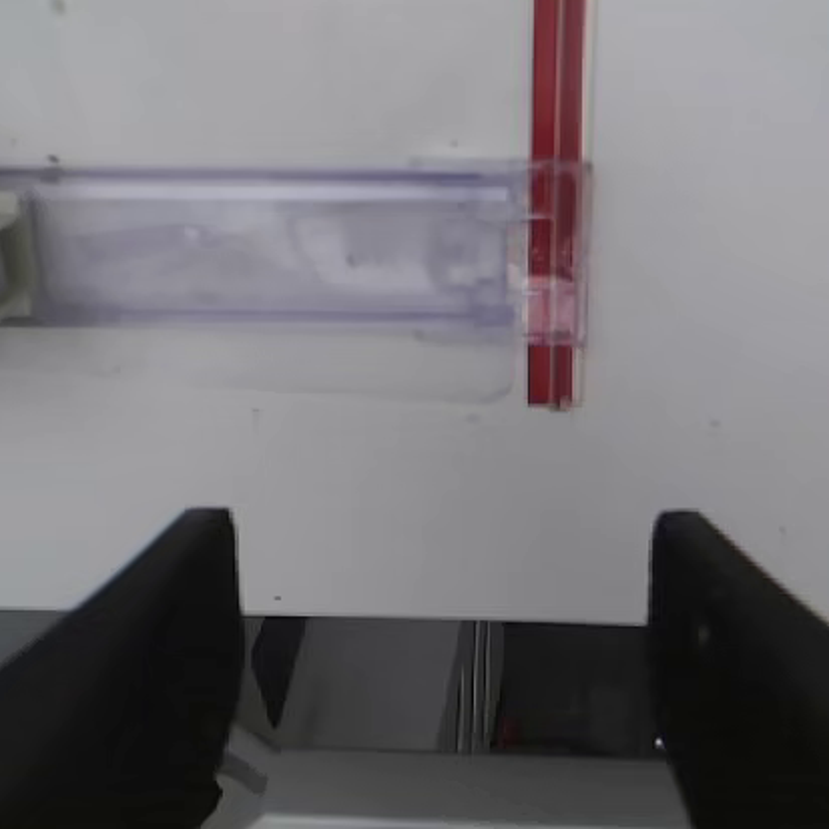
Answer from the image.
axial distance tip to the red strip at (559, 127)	100 millimeters
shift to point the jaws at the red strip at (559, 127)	24 millimeters to the right; 37 millimeters up
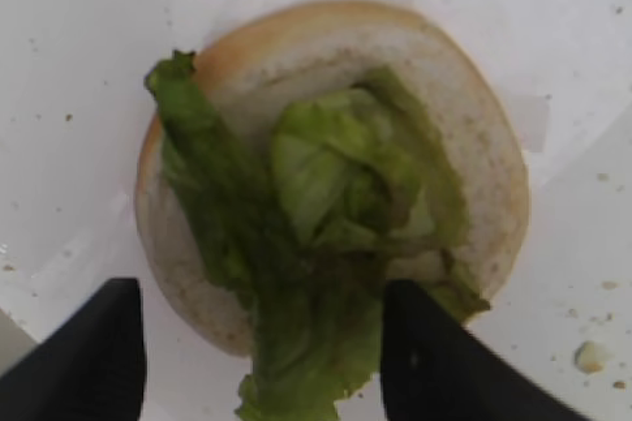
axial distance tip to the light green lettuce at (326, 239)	15 millimeters
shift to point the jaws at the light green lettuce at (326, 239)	13 millimeters to the right; 11 millimeters up
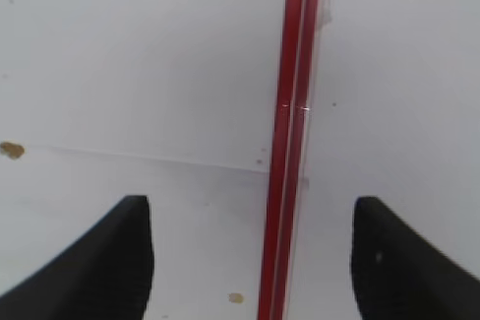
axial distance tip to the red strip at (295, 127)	56 millimeters
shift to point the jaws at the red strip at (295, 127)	15 millimeters to the right; 3 millimeters up
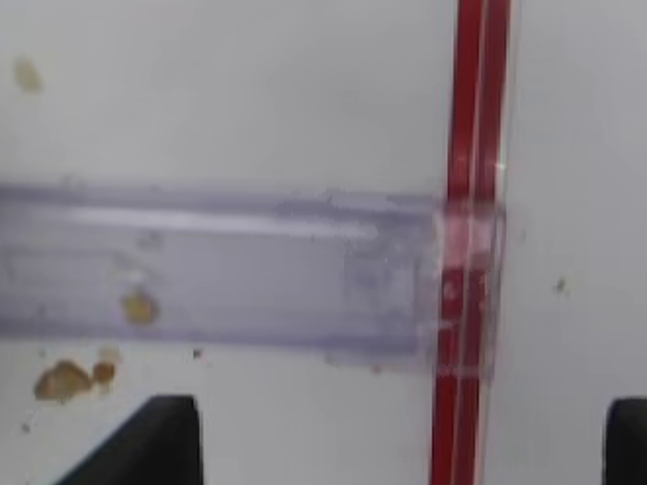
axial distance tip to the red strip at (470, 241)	85 millimeters
